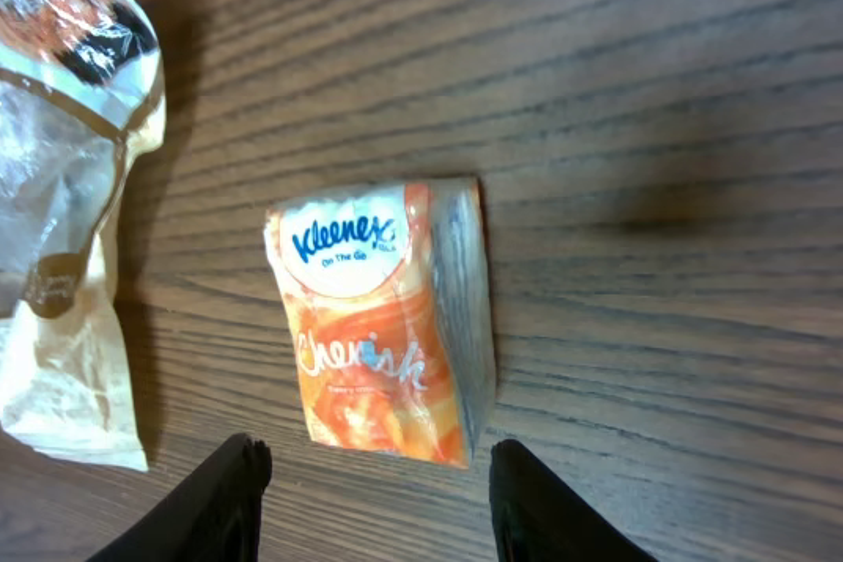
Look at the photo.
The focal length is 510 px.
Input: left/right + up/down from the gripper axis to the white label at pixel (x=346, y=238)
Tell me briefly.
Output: It needs 10 millimeters to the left and 29 millimeters up.
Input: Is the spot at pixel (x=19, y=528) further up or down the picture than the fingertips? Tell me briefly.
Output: The spot at pixel (x=19, y=528) is further down in the picture.
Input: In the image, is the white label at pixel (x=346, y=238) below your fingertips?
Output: No.
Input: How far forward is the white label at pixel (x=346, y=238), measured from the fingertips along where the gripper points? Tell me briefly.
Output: Something like 43 millimeters.
